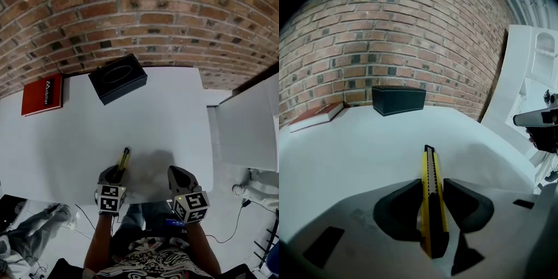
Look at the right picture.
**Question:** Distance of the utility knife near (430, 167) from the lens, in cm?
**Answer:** I'd say 11.6 cm.

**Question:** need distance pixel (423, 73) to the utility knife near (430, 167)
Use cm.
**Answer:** Straight line: 47.8 cm.

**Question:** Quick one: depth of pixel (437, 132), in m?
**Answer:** Roughly 0.234 m from the viewpoint.

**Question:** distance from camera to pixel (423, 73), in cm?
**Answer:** Approximately 37.7 cm.

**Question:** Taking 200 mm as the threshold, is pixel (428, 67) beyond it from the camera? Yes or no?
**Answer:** Yes.

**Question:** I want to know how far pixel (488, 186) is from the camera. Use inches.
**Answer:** 4.5 in.

